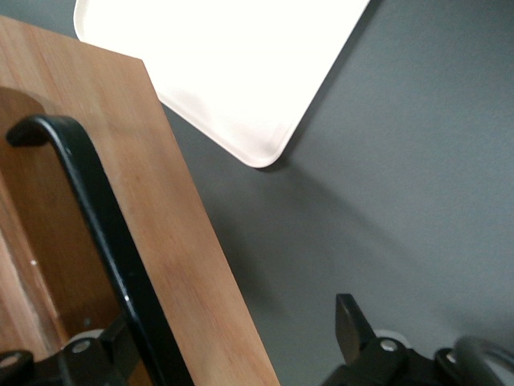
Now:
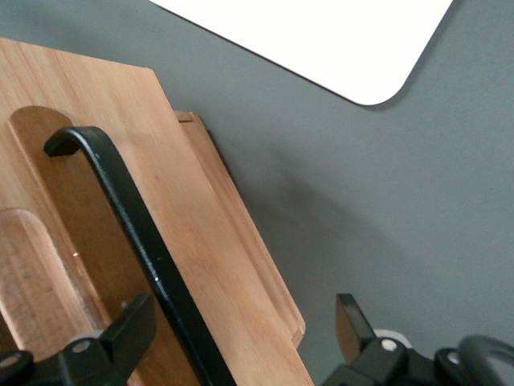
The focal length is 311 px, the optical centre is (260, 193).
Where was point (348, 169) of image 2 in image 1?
[241, 219]
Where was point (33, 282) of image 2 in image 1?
out of view
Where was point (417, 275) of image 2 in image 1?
[293, 317]
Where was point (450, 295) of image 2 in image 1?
[318, 337]
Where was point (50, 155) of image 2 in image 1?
moved
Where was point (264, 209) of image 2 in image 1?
hidden
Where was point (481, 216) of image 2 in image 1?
[341, 273]
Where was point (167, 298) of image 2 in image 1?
moved
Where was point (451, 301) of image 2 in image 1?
[319, 343]
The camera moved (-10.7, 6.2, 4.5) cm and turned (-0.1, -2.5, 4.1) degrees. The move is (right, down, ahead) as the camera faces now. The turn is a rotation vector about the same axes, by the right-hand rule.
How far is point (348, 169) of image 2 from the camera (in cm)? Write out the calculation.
Match in image 1: (241, 219)
Lens distortion: small
Without the rotation = (241, 219) rotated by (0.1, 2.5, -4.1) degrees = (256, 219)
Disparity in x = 256 − 348 = -92 px
Pixels from centre = 256 − 260 = -4 px
Depth = (focal length × move right − pixels from centre × move ahead) / disparity = (311 × (-10.7) − (-4) × 4.5) / (-92) = (-3327.7 − (-18)) / (-92) = -3309.7 / (-92) = 36.0 cm
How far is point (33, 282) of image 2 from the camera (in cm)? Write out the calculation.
Match in image 1: out of view, so can't triangulate
Depth by eye ≈ 13.0 cm
